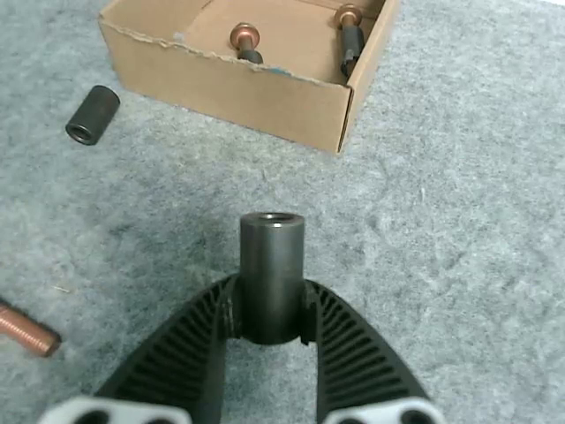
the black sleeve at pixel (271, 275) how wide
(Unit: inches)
0.7
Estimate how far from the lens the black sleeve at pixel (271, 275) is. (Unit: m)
0.112
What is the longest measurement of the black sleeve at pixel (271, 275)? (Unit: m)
0.038
